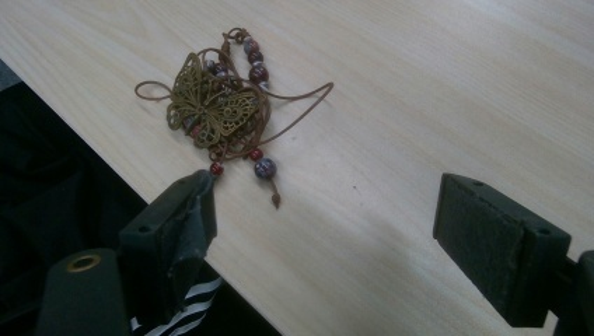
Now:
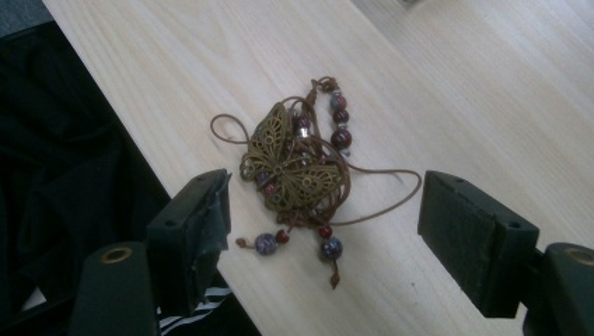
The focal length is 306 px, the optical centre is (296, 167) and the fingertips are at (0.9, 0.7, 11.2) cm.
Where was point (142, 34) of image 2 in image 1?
[65, 36]
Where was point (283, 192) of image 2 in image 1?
[208, 128]
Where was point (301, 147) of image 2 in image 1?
[218, 84]
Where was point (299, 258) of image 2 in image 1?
[238, 189]
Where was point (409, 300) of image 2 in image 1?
[354, 202]
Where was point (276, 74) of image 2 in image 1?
[193, 40]
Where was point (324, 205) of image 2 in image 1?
[250, 132]
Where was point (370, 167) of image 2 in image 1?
[292, 94]
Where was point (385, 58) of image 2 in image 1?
[290, 4]
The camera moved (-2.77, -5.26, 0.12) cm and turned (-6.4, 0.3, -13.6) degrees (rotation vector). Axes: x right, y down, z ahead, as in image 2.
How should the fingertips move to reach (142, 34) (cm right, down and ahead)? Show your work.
Match in image 1: (65, 36)
Lens distortion: small
Without the rotation = (65, 36) rotated by (6.4, -0.3, 13.6) degrees = (91, -63)
Disparity in y = -63 - 34 = -97 px
Pixels from centre = -63 - 167 = -230 px
Depth = (focal length * move down - pixels from centre * move ahead) / disparity = (306 * (-5.26) - (-230) * 0.12) / (-97) = (-1609.56 - (-27.6)) / (-97) = -1581.96 / (-97) = 16.3 cm
Right of the camera: about -8.3 cm
Down from the camera: about -7.2 cm
From the fingertips = (right, down, depth) - fingertips = (-8.3, -7.2, 16.3) - (0.9, 0.7, 11.2) = (-9.2, -7.9, 5.1) cm
Would closing now pinch that exact spot? no
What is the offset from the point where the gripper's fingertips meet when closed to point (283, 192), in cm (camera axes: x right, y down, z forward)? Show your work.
Match in image 1: (208, 128)
Lens distortion: small
Without the rotation = (208, 128) rotated by (6.4, -0.3, 13.6) degrees = (220, 72)
Disparity in y = 72 - 192 = -120 px
Pixels from centre = 72 - 167 = -95 px
Depth = (focal length * move down - pixels from centre * move ahead) / disparity = (306 * (-5.26) - (-95) * 0.12) / (-120) = (-1609.56 - (-11.4)) / (-120) = -1598.16 / (-120) = 13.3 cm
Right of the camera = (x - centre x) * depth / focal length = (283 - 296) * 13.3 / 306 = -0.6 cm
Down from the camera = (y - centre y) * depth / focal length = (192 - 167) * 13.3 / 306 = 1.1 cm
From the fingertips = (right, down, depth) - fingertips = (-0.6, 1.1, 13.3) - (0.9, 0.7, 11.2) = (-1.5, 0.4, 2.1) cm
Would closing now pinch that exact spot? no
